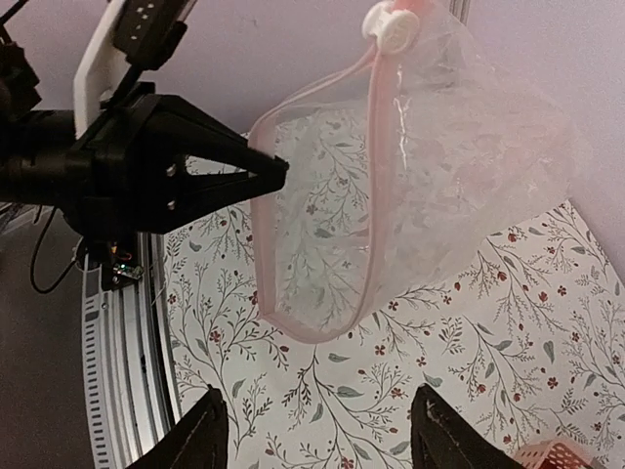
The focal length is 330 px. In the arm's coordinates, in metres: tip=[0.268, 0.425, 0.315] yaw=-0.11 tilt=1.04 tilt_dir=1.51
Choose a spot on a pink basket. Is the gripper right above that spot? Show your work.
Pink basket: pixel (552, 453)
Where the gripper would land: (338, 423)
Error right in the image ≈ 0.243 m
Error up in the image ≈ -0.079 m
Image right, in the arm's axes = (cos(yaw), sin(yaw)) = (cos(-0.11), sin(-0.11)) = (0.994, -0.110)
Image up, in the arm's axes = (-sin(yaw), cos(yaw)) = (0.110, 0.994)
Move = error right * image right + error up * image up = 0.243 * (0.994, -0.110) + (-0.079) * (0.110, 0.994) = (0.233, -0.105) m
Target = tip + move = (0.268, 0.425) + (0.233, -0.105) = (0.501, 0.320) m
Length of the move = sqrt(0.233^2 + (-0.105)^2) = 0.256 m
Lined up (within 0.02 m)? 0.256 >= 0.02, so no
